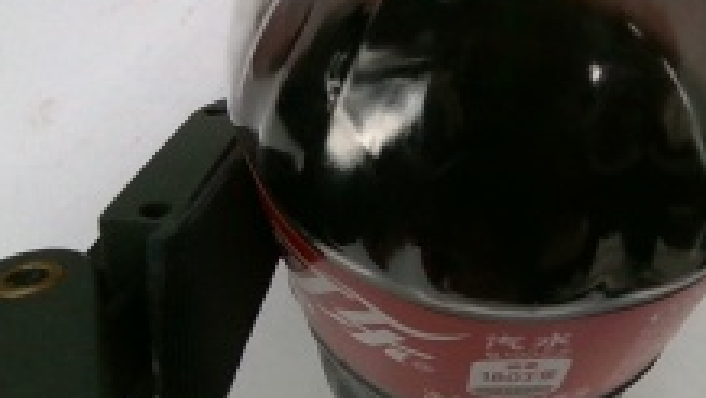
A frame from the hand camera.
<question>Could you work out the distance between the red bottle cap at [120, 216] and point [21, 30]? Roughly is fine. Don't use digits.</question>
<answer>No red bottle cap in view</answer>
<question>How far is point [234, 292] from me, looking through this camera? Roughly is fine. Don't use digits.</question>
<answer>Eighty-nine millimetres</answer>
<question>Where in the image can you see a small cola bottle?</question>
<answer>[519, 147]</answer>
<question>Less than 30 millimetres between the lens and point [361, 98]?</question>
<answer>Nope</answer>
